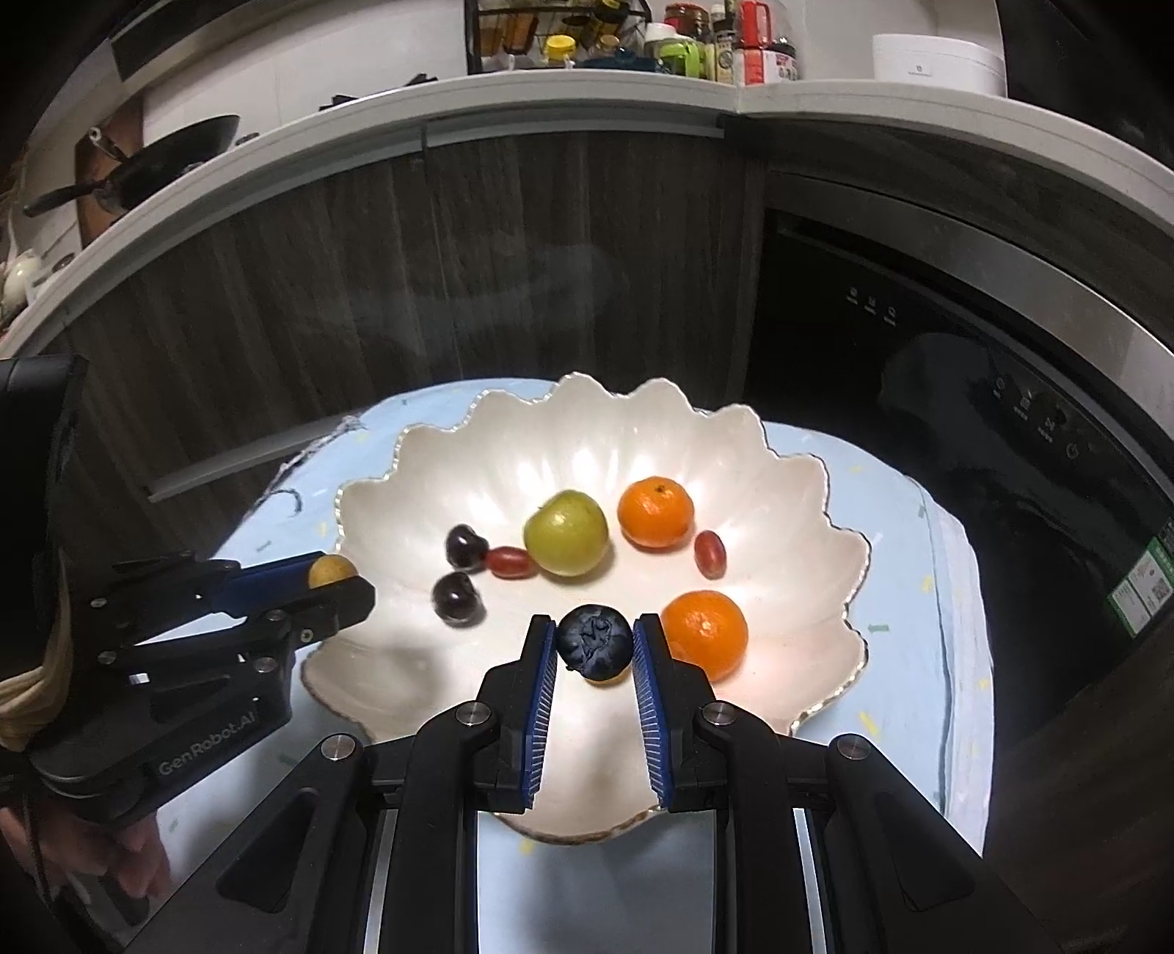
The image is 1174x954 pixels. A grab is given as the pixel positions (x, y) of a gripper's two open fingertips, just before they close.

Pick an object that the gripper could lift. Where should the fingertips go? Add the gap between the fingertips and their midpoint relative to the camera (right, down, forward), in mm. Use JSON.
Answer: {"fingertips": [[423, 626], [495, 589]], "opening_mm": 48, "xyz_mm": [-76, 58, 248]}

